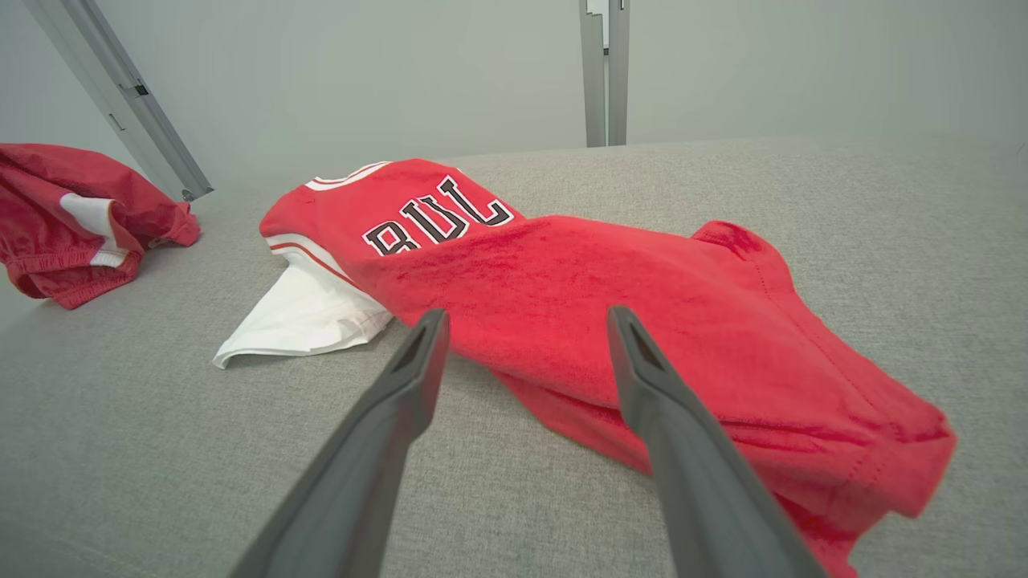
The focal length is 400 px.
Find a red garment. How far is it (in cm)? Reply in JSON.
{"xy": [87, 213], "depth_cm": 33.5}
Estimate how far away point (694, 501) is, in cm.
6.2
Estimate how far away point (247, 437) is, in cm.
23.1
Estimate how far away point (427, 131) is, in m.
0.803
